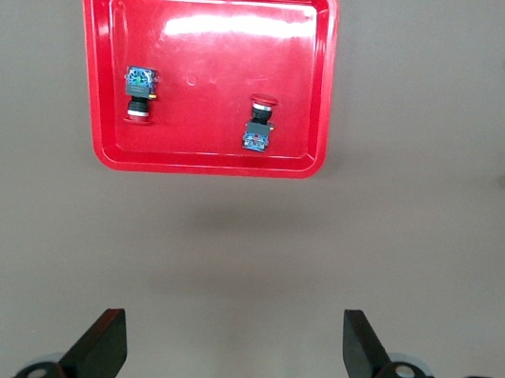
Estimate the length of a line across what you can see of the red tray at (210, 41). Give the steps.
Actual size ≈ 33.5 cm
Edge pixels: (87, 68), (333, 81)
Size in the image = √((333 − 87)² + (81 − 68)²) = 246 px
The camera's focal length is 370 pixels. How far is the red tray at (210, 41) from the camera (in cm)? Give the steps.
Depth = focal length × actual size / size in the image = 370 × 33.5 / 246 = 50.4 cm
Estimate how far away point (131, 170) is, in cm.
53.8
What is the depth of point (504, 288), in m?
0.621
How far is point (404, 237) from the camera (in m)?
0.594
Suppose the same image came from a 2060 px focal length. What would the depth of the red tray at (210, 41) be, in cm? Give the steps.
Depth = focal length × actual size / size in the image = 2060 × 33.5 / 246 = 280.5 cm
